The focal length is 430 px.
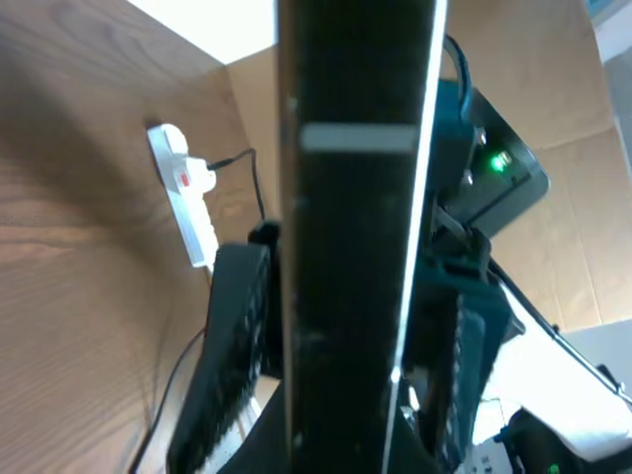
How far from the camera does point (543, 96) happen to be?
0.85 metres

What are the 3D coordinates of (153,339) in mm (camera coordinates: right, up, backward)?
(-186, -117, -498)

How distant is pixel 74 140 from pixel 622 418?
1.873ft

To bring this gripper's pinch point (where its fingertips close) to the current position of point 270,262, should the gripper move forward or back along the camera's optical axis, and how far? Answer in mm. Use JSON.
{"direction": "forward", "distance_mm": 74}

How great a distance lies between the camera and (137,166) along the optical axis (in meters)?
0.56

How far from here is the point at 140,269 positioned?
0.51 meters

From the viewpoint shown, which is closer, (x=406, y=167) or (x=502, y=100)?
(x=406, y=167)

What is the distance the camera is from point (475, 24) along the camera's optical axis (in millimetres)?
857

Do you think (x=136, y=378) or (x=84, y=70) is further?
(x=84, y=70)

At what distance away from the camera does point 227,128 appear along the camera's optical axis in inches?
36.39

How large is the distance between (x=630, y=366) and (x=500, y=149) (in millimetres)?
3589

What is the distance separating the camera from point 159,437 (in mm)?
462

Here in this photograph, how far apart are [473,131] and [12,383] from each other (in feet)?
1.20

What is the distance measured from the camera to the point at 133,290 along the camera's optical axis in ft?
1.60

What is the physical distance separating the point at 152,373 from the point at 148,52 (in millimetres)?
488

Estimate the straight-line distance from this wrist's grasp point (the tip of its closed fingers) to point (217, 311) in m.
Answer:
0.06

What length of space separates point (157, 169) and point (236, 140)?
1.227ft

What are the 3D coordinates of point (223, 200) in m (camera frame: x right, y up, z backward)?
(-0.169, 0.067, -0.794)

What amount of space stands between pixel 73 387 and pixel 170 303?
17.9 cm

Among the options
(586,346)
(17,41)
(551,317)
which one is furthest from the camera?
(586,346)

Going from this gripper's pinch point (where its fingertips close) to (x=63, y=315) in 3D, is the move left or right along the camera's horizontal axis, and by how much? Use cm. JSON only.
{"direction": "left", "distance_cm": 22.7}

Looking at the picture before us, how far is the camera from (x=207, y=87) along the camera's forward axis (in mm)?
880

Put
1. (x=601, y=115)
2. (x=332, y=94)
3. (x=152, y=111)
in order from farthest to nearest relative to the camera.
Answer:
(x=601, y=115) > (x=152, y=111) > (x=332, y=94)

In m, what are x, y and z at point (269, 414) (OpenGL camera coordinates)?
(-0.008, -0.031, -0.076)

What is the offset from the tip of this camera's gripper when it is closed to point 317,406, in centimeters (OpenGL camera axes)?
(-0.3, 1.0, 3.4)

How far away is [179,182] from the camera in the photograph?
0.59 meters

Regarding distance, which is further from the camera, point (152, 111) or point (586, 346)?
point (586, 346)
